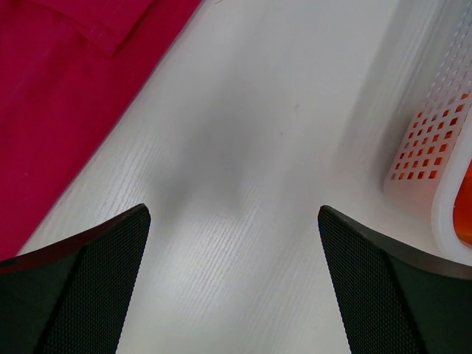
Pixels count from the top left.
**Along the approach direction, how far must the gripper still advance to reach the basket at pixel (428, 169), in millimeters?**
~59 mm

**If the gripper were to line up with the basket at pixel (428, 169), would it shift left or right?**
right

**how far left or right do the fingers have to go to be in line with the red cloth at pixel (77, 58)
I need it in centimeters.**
left 11.9 cm

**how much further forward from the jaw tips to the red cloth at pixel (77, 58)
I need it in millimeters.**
~126 mm

